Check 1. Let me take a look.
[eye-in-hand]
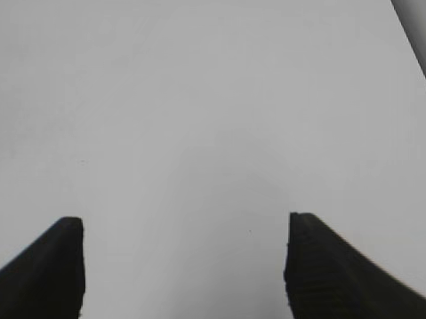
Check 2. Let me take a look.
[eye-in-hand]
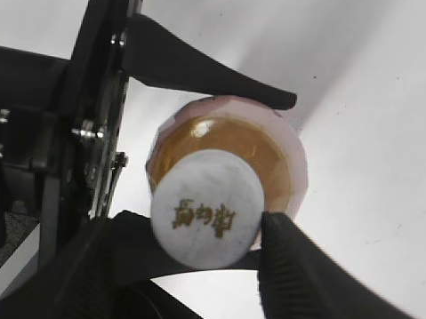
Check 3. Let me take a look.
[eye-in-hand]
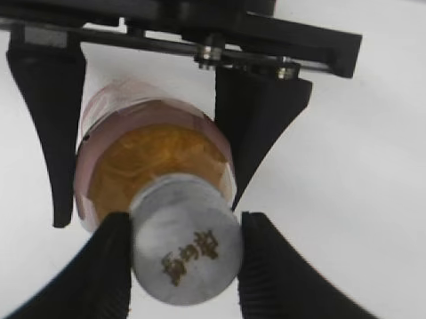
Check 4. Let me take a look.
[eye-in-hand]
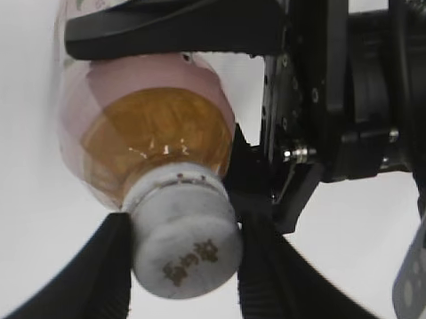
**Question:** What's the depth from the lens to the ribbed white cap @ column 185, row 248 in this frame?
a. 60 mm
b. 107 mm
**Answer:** b

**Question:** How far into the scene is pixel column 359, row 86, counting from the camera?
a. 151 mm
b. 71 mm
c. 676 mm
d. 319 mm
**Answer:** a

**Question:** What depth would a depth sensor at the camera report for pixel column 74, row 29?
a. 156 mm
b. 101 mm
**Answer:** a

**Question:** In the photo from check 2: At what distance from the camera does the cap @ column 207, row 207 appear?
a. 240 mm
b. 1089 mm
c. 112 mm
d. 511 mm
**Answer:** c

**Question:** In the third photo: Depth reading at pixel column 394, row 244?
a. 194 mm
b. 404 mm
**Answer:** b

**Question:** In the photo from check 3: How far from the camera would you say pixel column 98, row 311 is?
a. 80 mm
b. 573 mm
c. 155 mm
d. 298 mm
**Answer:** a

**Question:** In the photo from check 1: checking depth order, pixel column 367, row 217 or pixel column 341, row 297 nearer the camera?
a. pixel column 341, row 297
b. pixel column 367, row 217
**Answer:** a

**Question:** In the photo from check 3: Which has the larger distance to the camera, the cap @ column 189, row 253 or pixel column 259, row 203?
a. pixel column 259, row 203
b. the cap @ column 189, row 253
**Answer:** a

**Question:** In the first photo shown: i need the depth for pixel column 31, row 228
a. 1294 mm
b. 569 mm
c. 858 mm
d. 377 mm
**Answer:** d

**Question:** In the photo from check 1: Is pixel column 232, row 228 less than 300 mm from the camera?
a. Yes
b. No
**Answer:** b

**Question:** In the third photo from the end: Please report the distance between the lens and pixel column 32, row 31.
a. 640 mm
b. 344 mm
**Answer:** b

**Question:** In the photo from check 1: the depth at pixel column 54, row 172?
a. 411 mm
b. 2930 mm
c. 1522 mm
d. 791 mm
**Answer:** a

